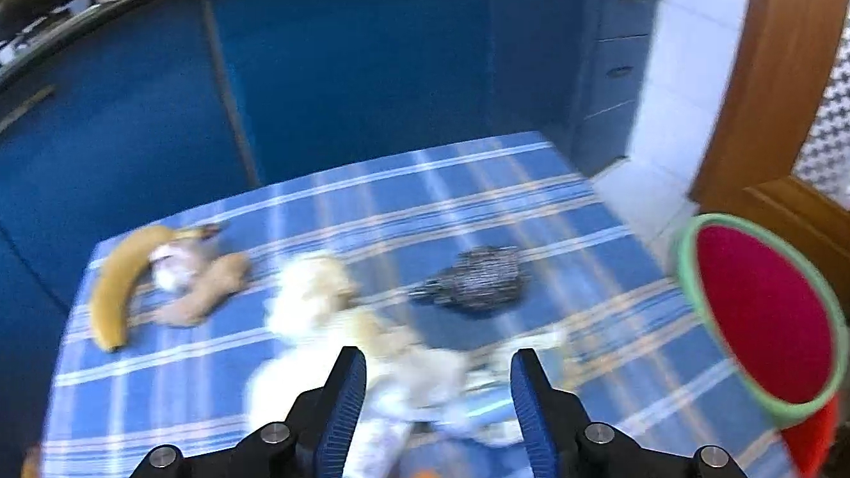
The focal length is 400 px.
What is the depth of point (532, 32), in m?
0.71
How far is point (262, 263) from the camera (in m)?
0.31
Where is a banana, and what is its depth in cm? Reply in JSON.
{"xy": [121, 281], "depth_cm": 27.2}
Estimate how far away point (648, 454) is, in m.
0.07
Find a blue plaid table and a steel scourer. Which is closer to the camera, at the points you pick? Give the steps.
Blue plaid table: pixel (611, 265), depth: about 30.1 cm
Steel scourer: pixel (473, 281), depth: about 25.4 cm
Depths: 25.4 < 30.1
Closer: steel scourer
